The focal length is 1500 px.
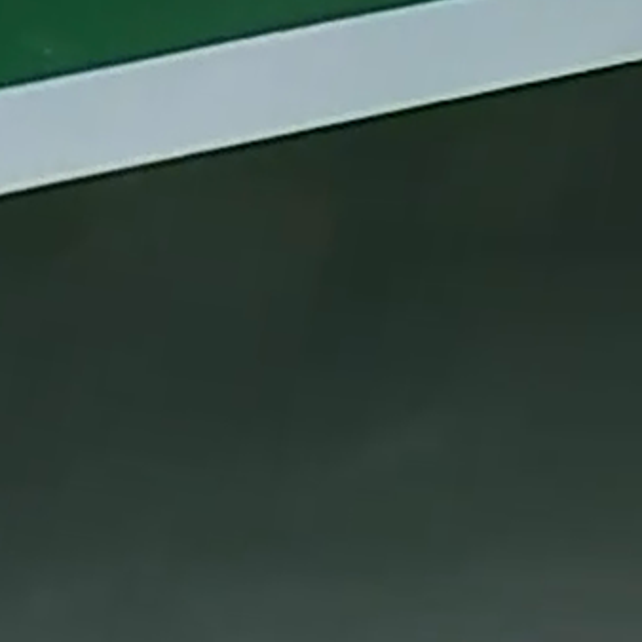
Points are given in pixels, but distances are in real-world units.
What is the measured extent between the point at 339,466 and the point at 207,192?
0.288 feet

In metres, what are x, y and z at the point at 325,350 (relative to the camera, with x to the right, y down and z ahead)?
(0.001, 0.009, 0.440)

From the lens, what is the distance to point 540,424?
443 millimetres

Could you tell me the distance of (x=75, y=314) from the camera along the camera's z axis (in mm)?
419

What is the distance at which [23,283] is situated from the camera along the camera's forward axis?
1.355ft

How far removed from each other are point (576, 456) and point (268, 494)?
3.52 inches

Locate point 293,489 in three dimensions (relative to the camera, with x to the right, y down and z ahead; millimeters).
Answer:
(-8, 49, 435)

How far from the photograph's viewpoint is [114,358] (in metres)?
0.42

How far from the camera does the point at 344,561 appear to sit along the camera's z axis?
0.43 meters

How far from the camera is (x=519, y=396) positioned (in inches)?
17.53

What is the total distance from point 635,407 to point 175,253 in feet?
0.46

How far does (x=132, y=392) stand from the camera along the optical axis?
1.392 feet

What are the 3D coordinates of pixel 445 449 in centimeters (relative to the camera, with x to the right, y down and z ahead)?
(3.6, 3.8, 44.2)

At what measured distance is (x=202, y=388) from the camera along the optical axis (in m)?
0.43

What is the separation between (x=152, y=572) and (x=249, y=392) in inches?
2.33

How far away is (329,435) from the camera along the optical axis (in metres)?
0.44

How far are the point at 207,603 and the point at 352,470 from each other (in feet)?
0.19

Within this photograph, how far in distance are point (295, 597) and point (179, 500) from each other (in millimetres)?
44
